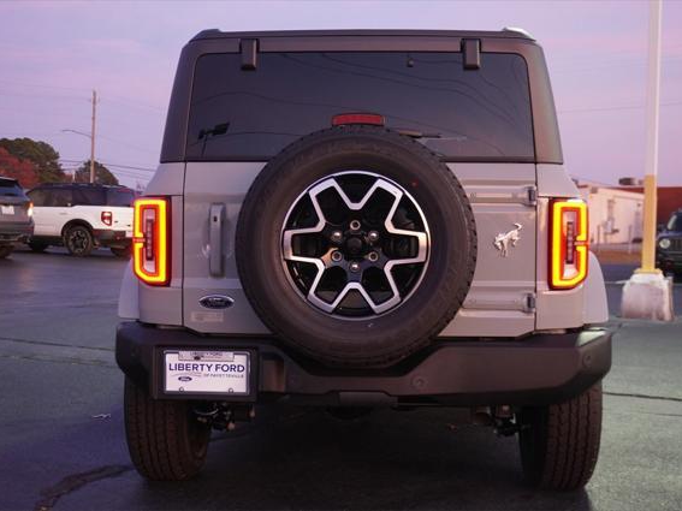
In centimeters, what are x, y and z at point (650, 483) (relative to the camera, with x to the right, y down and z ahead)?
(149, 110, 434)

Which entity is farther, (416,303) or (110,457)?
(110,457)

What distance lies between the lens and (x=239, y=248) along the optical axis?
139 inches

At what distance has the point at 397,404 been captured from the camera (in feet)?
12.2

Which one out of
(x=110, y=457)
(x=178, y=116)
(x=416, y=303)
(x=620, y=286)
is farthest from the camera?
(x=620, y=286)

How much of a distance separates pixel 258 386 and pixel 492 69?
1.72 m

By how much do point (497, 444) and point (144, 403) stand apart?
2133mm

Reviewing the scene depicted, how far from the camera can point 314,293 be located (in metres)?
3.54

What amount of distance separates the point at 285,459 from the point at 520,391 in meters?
1.58

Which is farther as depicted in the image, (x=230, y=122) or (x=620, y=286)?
(x=620, y=286)

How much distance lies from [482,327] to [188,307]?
4.12 ft

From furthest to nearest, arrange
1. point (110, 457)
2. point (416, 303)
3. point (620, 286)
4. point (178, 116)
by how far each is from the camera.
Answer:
point (620, 286) → point (110, 457) → point (178, 116) → point (416, 303)

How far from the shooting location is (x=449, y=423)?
540 centimetres

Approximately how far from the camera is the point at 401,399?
12.0ft

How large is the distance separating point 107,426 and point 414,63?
2.97 metres

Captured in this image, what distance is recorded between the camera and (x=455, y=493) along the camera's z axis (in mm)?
4175

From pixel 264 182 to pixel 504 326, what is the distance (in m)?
1.18

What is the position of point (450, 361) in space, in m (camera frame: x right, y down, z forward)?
(0.44, 0.43, 3.61)

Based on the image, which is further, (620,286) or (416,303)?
(620,286)

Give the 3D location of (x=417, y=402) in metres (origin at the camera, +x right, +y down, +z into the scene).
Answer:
(0.32, 0.60, 3.70)

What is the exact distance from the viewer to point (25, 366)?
7.38 meters

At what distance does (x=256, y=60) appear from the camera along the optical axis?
13.2ft

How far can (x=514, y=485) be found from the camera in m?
4.33
